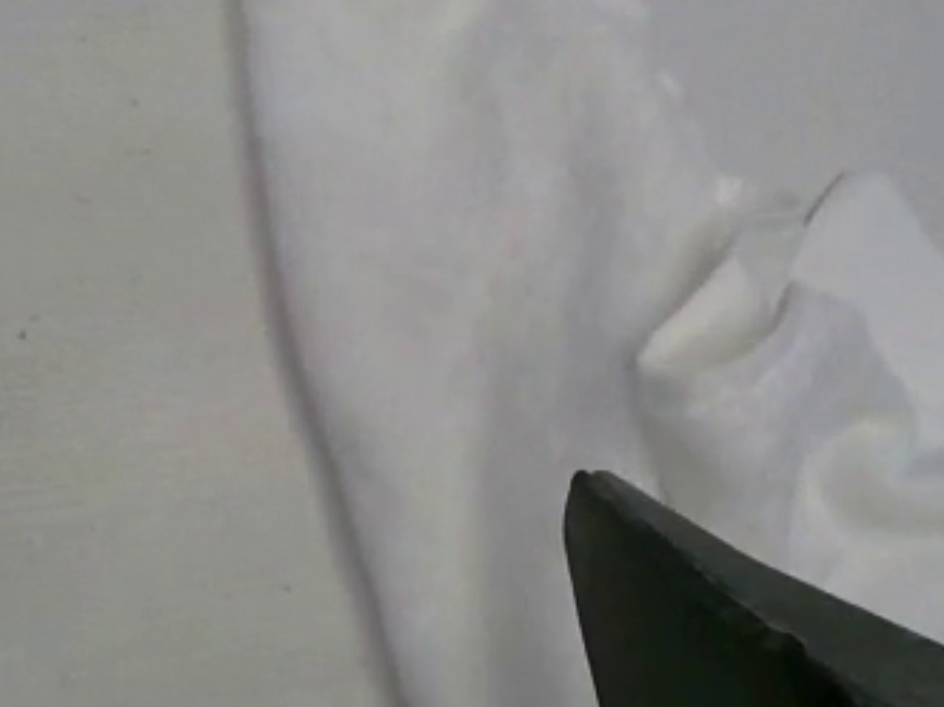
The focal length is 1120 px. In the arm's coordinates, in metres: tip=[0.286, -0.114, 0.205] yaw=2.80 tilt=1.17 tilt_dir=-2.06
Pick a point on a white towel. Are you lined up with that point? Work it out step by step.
White towel: pixel (531, 289)
Spot straight below the gripper: (47, 579)
Gap right in the image ≈ 0.170 m
Gap up in the image ≈ 0.110 m
Image right, in the arm's axes = (cos(yaw), sin(yaw)) = (cos(2.80), sin(2.80)) = (-0.942, 0.335)
Image up, in the arm's axes = (-sin(yaw), cos(yaw)) = (-0.335, -0.942)
Move = gap right * image right + gap up * image up = 0.170 * (-0.942, 0.335) + 0.110 * (-0.335, -0.942) = (-0.197, -0.047) m
New position = tip + move = (0.286, -0.114) + (-0.197, -0.047) = (0.089, -0.161) m
Distance to move = sqrt((-0.197)^2 + (-0.047)^2) = 0.203 m
Lined up (within 0.02 m)? 0.203 >= 0.02, so no
